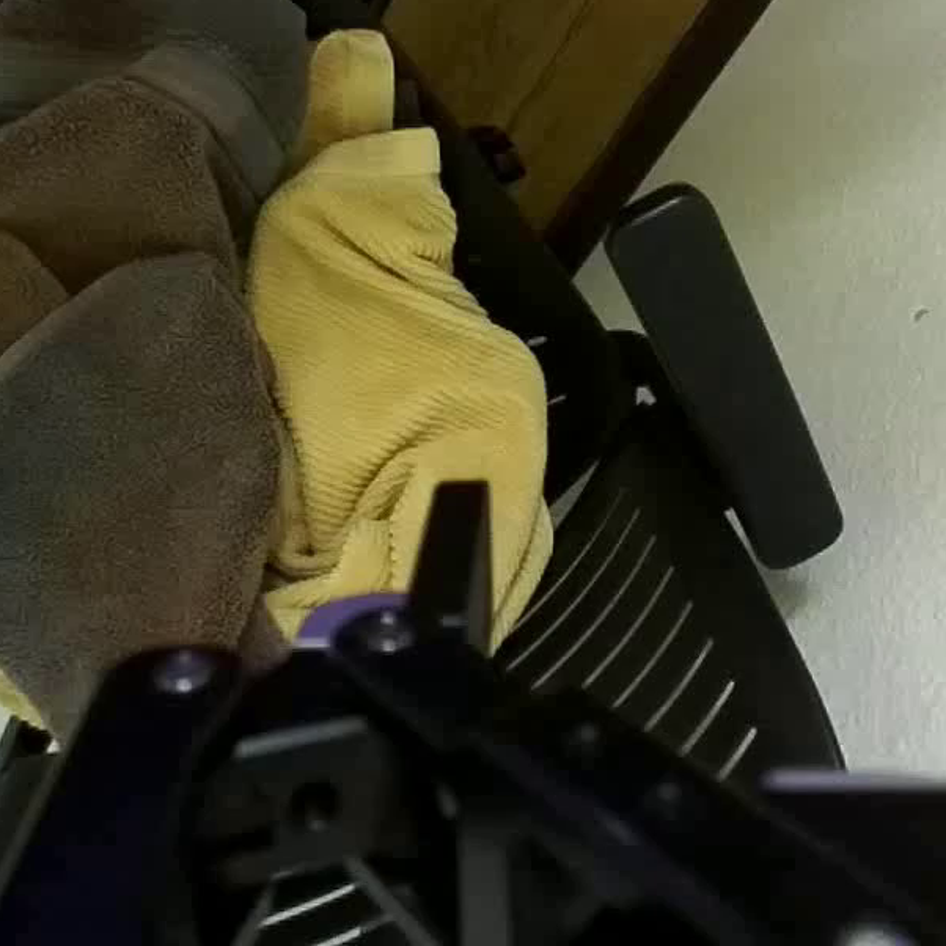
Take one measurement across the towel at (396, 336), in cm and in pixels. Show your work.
Physical span ≈ 13.6 cm
Edge pixels: (265, 343), (505, 331)
Apparent span = sqrt((505 - 265)^2 + (343 - 331)^2) = 240 px
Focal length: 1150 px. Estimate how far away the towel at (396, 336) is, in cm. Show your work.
Depth = focal length * physical span / apparent span = 1150 * 13.6 / 240 = 65.2 cm
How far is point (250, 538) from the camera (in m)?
0.63
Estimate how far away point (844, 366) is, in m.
0.84
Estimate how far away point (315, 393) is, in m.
0.66
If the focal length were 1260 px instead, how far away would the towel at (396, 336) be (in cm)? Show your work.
Depth = focal length * physical span / apparent span = 1260 * 13.6 / 240 = 71.4 cm
